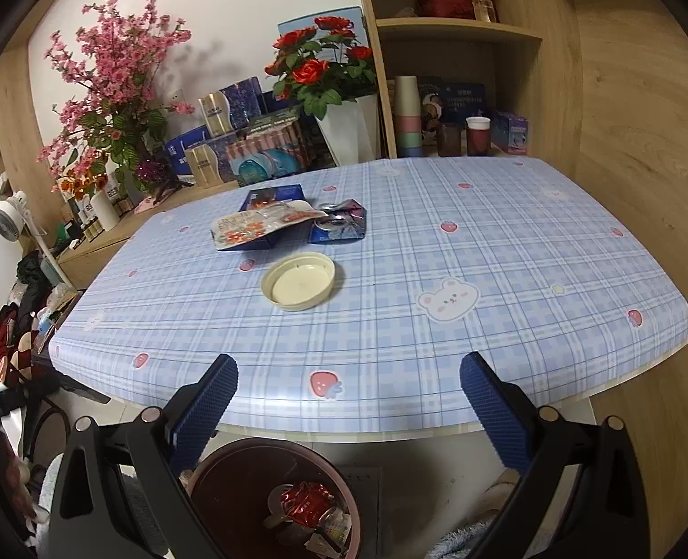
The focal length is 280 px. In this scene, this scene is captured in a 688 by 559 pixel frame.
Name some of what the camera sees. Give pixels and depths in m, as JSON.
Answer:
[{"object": "bin", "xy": [277, 505], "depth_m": 0.404}, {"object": "table", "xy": [395, 397], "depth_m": 0.210}, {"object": "lid", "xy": [303, 281], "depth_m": 0.336}]

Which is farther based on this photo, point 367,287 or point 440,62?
point 440,62

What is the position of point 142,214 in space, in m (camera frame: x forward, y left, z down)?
(0.930, 0.852, -0.273)

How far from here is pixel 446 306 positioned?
0.879ft

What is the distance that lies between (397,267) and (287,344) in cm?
15.5

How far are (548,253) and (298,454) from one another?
17.03 inches

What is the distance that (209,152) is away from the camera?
0.80 meters

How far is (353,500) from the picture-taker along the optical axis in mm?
257

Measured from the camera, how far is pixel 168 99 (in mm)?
819

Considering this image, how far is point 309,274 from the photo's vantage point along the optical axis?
0.34 meters

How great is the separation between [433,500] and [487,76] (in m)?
1.24

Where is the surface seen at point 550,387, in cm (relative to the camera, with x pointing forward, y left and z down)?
(18.1, -18.2, 9.5)

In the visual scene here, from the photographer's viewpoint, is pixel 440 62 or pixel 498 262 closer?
pixel 498 262

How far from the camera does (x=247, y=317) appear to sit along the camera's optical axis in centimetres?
30.9

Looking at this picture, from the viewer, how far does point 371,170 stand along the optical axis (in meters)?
0.59

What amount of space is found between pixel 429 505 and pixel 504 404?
0.62 m

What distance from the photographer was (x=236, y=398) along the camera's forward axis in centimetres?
23.4

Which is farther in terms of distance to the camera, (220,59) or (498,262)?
(220,59)
